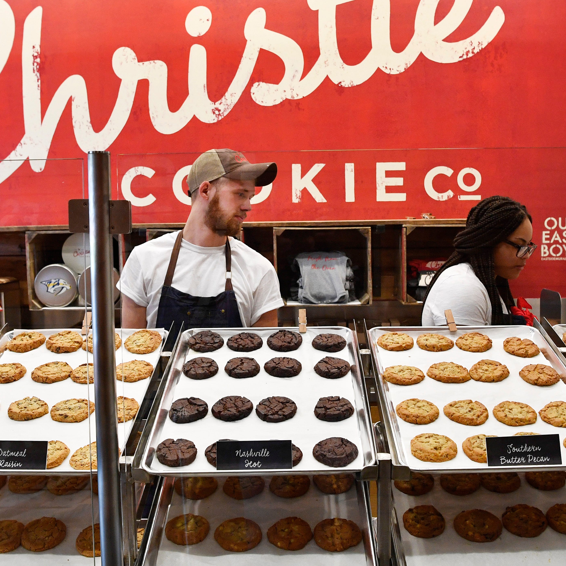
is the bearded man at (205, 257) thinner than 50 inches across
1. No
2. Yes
2
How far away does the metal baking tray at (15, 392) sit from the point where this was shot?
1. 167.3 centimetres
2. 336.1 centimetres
1
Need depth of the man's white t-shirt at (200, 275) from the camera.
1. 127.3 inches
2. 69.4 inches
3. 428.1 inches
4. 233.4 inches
2
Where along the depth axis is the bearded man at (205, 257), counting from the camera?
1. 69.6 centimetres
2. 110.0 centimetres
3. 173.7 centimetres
3
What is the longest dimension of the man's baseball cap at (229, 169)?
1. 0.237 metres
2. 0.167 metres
1
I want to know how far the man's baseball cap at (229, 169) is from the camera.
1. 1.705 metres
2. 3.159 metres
1
